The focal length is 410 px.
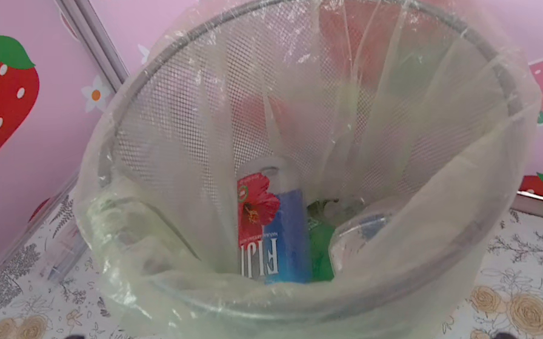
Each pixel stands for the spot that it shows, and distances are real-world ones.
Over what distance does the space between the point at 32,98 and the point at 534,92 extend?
66.9cm

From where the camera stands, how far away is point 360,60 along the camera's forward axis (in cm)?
35.6

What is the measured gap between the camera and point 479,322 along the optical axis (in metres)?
0.426

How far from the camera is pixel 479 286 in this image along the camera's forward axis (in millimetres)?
445

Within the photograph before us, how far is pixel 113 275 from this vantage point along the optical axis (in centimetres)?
19.5

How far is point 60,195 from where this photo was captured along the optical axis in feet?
2.218

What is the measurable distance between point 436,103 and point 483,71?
6.7cm

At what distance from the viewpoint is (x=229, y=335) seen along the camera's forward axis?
180mm

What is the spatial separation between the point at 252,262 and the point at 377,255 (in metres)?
0.215

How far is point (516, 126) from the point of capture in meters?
0.199

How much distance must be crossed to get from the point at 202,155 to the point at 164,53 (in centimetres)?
9.1

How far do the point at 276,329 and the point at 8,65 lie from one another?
0.601 meters

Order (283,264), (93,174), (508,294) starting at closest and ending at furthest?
(93,174)
(283,264)
(508,294)

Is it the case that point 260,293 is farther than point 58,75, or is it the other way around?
point 58,75

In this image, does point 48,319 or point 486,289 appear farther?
point 48,319

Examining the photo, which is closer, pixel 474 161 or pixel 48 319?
pixel 474 161

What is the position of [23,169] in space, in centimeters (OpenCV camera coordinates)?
(-38.5, -0.3, 65.9)

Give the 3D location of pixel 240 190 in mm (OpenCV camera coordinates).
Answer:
(-30, 18, 408)

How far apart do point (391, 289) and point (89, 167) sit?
0.191 metres

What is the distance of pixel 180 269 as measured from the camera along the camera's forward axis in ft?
0.654

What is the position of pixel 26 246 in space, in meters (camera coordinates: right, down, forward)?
(-0.350, 0.100, 0.615)

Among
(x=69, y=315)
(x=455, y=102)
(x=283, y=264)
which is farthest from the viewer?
(x=69, y=315)

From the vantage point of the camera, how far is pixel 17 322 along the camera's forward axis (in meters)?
0.545
